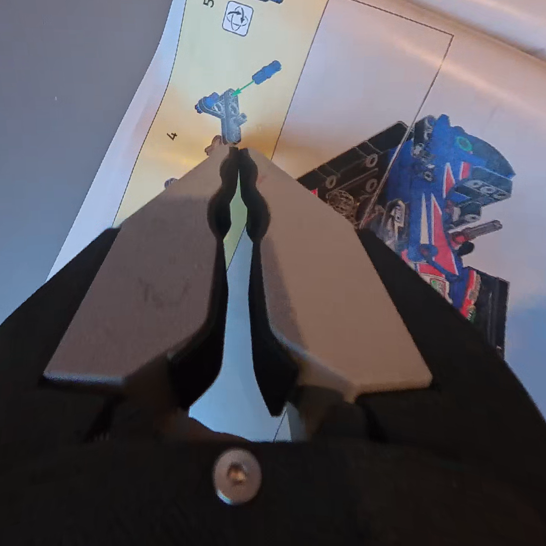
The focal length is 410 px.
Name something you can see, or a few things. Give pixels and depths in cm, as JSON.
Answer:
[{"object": "open instruction booklet", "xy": [411, 76], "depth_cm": 12.6}, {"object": "grey desk", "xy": [19, 129], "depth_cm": 14.5}]

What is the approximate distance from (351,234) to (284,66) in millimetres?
71

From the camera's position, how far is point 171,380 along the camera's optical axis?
0.071 meters

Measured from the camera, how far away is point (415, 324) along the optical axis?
0.259 feet

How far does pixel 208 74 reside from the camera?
134 mm

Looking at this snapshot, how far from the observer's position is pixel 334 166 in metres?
0.140

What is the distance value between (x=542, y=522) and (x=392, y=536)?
0.020 meters

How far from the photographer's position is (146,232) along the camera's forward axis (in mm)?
92

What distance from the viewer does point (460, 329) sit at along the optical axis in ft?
0.259

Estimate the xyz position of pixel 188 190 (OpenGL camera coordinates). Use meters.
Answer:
(-0.023, 0.023, -0.105)

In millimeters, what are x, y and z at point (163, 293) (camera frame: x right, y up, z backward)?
(-22, -3, -80)

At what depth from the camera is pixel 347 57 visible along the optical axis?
12.5cm

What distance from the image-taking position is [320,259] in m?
0.090
